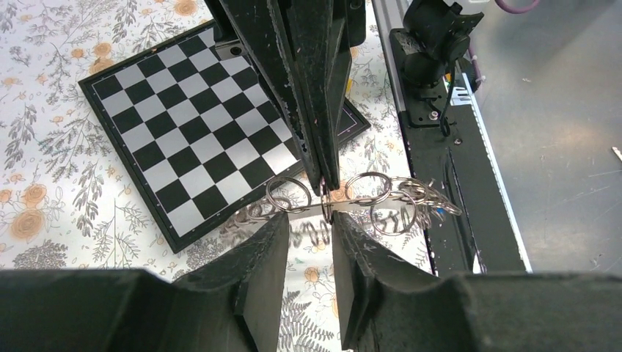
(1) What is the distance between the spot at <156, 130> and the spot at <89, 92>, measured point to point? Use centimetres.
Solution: 12.9 cm
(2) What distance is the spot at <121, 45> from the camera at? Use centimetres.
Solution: 52.9 cm
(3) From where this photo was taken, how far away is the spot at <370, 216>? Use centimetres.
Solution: 42.7 cm
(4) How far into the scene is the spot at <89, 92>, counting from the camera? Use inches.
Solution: 18.3 in
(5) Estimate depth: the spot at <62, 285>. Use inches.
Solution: 1.3 in
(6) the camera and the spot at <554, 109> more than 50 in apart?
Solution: no
